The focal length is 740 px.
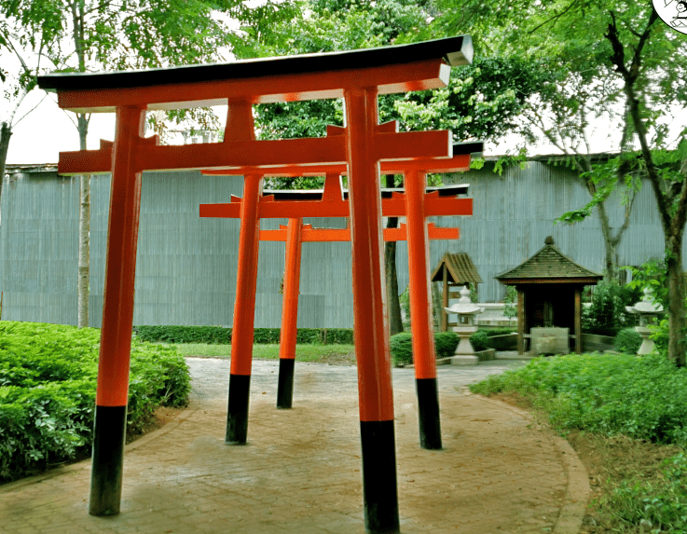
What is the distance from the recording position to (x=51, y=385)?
292 inches

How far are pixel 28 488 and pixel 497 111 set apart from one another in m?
16.2

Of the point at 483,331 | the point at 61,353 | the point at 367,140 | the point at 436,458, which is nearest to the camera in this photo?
the point at 367,140

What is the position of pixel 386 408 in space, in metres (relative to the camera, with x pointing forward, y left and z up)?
(5.20, -0.30, -1.00)

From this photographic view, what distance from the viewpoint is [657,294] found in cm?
1088

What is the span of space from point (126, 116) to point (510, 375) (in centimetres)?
857

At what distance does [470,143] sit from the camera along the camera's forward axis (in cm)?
780

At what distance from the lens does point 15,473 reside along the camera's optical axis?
6.44 metres

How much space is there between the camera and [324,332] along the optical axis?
21.9 metres

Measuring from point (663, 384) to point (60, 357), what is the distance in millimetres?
7298

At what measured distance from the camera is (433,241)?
22258mm

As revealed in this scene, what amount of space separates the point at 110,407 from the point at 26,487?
4.28ft

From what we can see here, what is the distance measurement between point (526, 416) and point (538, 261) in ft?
32.8

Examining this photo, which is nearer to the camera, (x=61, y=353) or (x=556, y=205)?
(x=61, y=353)

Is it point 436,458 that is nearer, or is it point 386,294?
point 386,294

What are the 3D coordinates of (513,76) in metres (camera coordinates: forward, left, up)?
(20.08, -4.59, 5.14)

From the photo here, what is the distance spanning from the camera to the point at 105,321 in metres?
5.73

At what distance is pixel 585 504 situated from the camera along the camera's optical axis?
5642 millimetres

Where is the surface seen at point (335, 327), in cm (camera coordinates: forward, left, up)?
(2208, 25, -181)

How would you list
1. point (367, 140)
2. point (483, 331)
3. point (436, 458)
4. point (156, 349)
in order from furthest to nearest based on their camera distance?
1. point (483, 331)
2. point (156, 349)
3. point (436, 458)
4. point (367, 140)

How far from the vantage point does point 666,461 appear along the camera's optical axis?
602 centimetres

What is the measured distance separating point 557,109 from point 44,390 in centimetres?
1833
